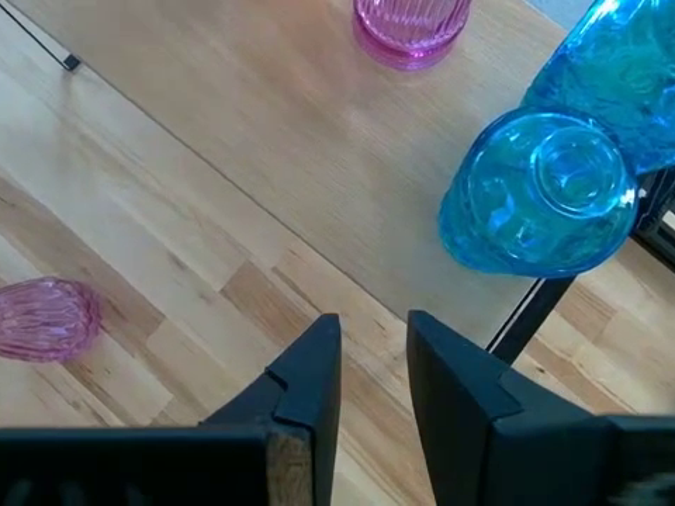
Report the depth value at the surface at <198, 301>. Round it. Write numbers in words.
Thirty-nine centimetres

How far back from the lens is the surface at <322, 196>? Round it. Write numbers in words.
Twenty-six centimetres

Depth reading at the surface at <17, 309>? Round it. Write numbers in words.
Thirty centimetres

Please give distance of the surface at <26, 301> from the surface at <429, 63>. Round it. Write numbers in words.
Thirty-one centimetres

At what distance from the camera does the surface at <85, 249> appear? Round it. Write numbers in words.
Thirty-nine centimetres

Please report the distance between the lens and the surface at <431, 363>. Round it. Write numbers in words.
Eight centimetres

